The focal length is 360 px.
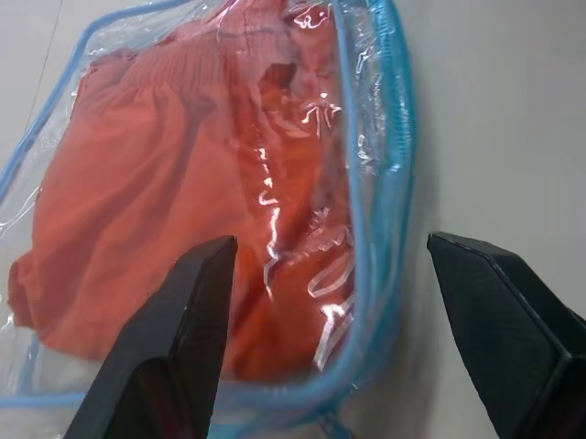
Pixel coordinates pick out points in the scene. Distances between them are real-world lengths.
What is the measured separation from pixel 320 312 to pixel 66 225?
0.111m

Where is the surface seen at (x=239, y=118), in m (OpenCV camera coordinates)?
(-0.023, -0.044, 0.153)

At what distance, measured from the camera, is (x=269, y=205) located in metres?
0.128

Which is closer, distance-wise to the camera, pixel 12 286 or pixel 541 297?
pixel 541 297

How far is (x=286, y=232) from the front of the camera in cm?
12.0

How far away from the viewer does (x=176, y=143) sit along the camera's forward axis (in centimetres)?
15.4

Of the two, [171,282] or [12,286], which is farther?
[12,286]

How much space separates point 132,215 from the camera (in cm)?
14.5

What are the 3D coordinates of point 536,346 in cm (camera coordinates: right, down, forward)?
(4.2, 2.2, 6.2)

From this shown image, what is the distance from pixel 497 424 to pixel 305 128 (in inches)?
4.43

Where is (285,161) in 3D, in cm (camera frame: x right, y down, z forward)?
(-0.3, -2.3, 13.7)

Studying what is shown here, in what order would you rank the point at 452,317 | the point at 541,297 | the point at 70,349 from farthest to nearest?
the point at 70,349, the point at 452,317, the point at 541,297

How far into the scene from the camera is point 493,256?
0.075m

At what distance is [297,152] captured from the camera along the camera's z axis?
13.8 centimetres

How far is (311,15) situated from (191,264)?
146 mm

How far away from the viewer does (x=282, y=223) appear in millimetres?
122

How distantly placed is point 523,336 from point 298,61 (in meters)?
0.142

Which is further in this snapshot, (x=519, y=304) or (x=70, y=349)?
(x=70, y=349)

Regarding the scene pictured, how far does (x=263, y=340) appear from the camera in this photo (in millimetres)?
104

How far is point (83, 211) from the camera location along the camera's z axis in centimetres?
14.8

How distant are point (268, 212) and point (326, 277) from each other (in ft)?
0.104

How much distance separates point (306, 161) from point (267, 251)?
0.126ft

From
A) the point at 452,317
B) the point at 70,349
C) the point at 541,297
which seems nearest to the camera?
the point at 541,297
